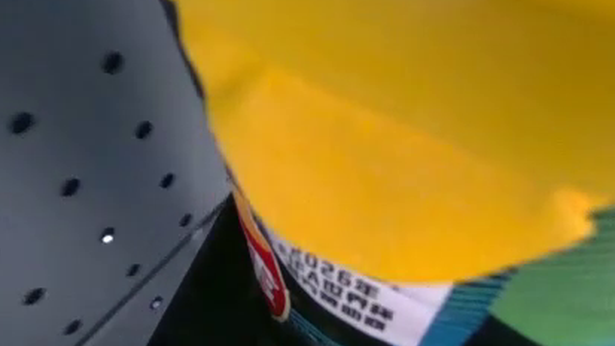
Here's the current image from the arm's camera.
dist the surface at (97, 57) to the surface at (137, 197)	5.5 cm
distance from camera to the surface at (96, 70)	13.2 cm
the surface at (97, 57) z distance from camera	13.0 cm
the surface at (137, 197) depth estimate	16.9 cm
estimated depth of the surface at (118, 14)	12.7 cm
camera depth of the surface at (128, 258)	18.1 cm
